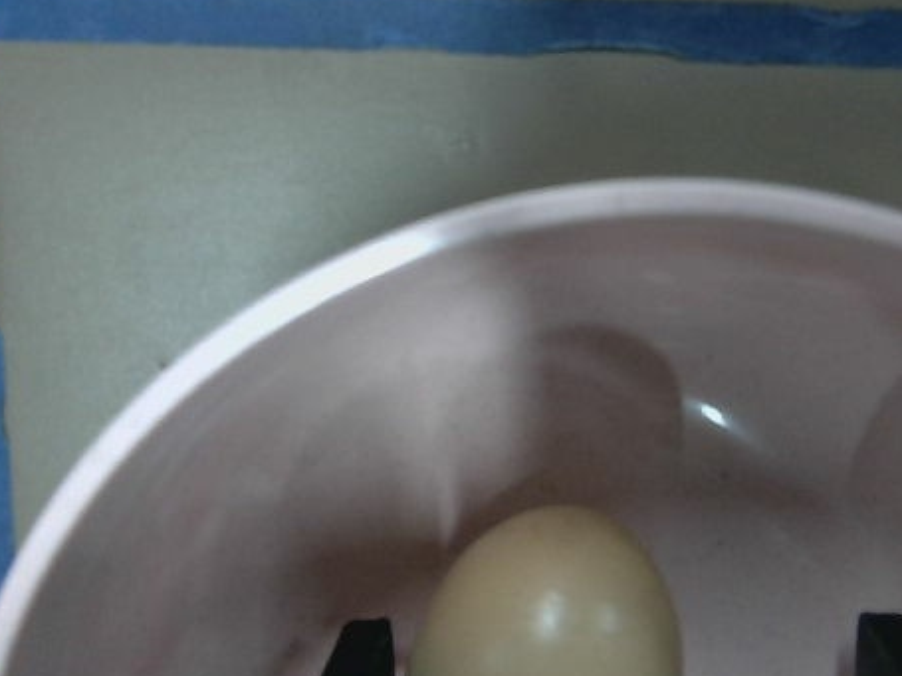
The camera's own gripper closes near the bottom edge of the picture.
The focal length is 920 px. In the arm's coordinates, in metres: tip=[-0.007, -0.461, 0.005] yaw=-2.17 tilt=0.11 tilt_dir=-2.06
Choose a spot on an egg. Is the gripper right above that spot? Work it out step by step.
Egg: at (544, 661)
Going straight down, the gripper lands at: (619, 656)
Error right in the image ≈ -0.015 m
Error up in the image ≈ 0.014 m
Image right, in the arm's axes = (cos(yaw), sin(yaw)) = (cos(-2.17), sin(-2.17)) = (-0.564, -0.826)
Image up, in the arm's axes = (-sin(yaw), cos(yaw)) = (0.826, -0.564)
Move = error right × image right + error up × image up = -0.015 × (-0.564, -0.826) + 0.014 × (0.826, -0.564) = (0.020, 0.004) m
Target = tip + move = (-0.007, -0.461) + (0.020, 0.004) = (0.013, -0.457) m
Length of the move = √(0.020² + 0.004²) = 0.02040 m
Lined up (within 0.02 m)? 0.02040 ≥ 0.02, so no
